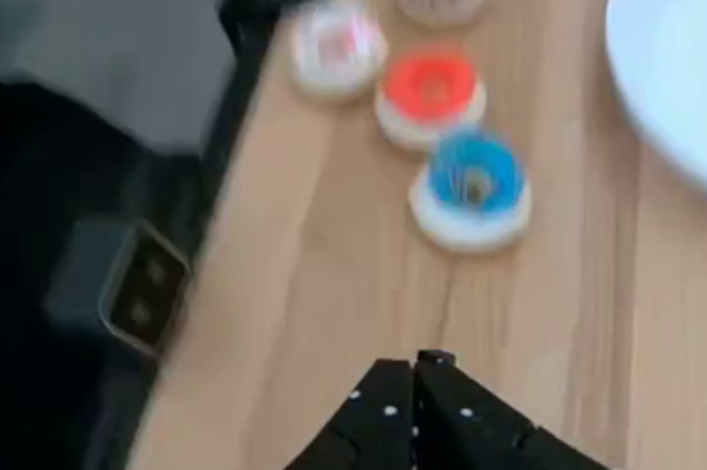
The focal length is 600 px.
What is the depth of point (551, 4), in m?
0.30
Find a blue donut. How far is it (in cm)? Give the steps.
Location: (469, 155)
Opposite edges: (433, 156), (520, 194)
Apparent size = sqrt((520 - 433)^2 + (194 - 156)^2) = 95 px
Physical size: about 3.9 cm
Distance from the camera = focal length * physical size / apparent size = 600 * 3.9 / 95 = 24.6 cm
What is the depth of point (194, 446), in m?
0.24
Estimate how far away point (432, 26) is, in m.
0.31
